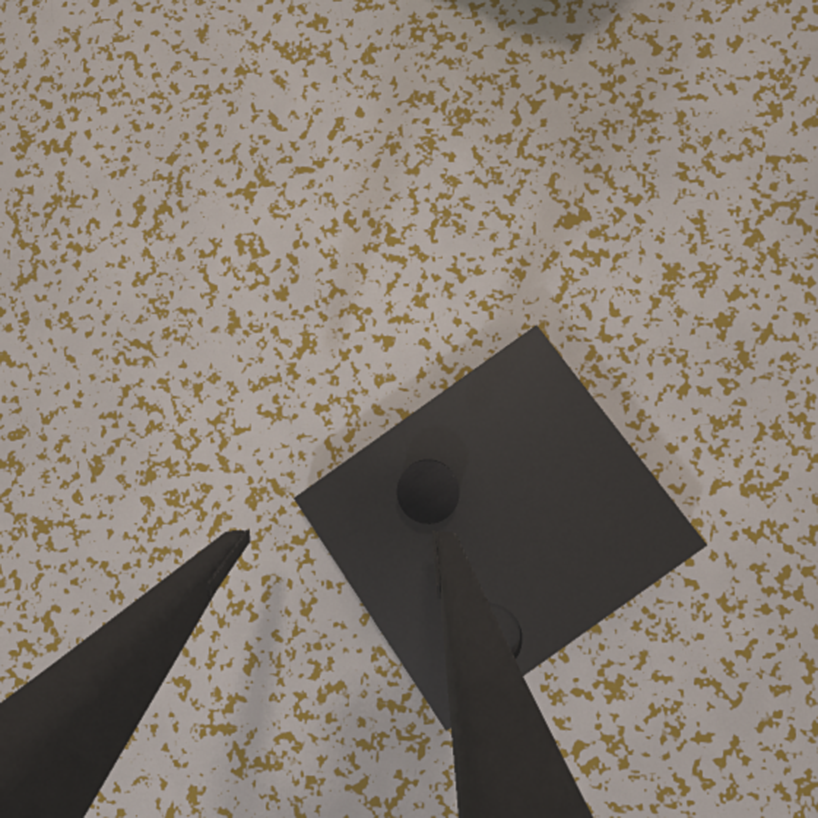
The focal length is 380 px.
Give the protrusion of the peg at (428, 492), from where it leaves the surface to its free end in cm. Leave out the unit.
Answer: 0.9
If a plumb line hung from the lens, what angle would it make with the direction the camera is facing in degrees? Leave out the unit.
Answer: 6
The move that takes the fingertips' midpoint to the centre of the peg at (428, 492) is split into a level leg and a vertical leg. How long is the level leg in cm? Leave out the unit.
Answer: 2.9
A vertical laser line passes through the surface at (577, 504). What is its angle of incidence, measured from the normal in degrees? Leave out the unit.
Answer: 0
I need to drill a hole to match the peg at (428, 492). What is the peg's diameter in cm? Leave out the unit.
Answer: 2.3
